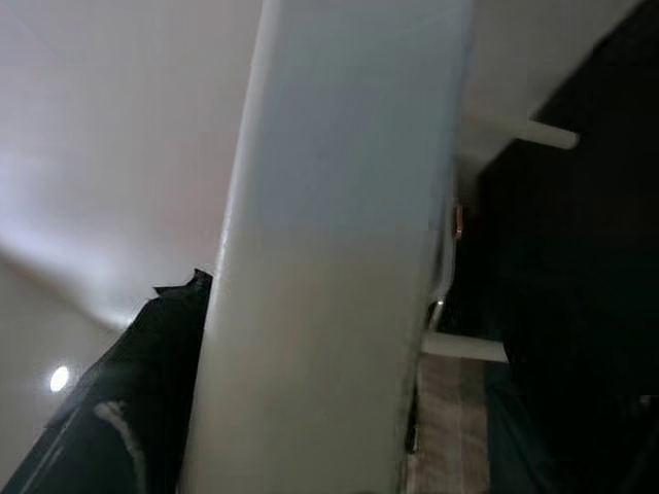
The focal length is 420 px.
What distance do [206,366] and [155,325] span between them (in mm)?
10

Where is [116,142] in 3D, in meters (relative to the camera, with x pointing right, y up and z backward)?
(-0.428, 0.202, -0.827)

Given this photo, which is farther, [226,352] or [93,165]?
[93,165]

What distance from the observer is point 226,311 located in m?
0.06

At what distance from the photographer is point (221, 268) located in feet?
0.21

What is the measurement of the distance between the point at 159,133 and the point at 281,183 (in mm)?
840

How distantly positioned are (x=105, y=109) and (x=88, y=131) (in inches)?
2.58

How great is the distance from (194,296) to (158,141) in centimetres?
84.0

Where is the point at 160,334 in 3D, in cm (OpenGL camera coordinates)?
(-2.6, -1.3, -6.3)

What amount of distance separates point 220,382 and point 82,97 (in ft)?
2.93

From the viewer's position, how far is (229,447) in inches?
2.44

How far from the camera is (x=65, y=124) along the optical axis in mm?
807

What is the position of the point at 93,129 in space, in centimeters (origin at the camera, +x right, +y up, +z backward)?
(-46.5, 22.4, -80.9)

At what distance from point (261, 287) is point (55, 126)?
94.7 centimetres

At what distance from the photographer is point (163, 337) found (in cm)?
6.2

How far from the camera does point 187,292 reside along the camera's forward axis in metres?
0.07

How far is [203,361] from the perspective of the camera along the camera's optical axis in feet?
0.21

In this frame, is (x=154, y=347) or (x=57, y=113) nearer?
(x=154, y=347)

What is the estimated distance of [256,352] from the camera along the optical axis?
62mm

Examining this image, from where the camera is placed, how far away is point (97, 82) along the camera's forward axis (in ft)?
2.50

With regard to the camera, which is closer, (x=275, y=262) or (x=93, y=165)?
(x=275, y=262)
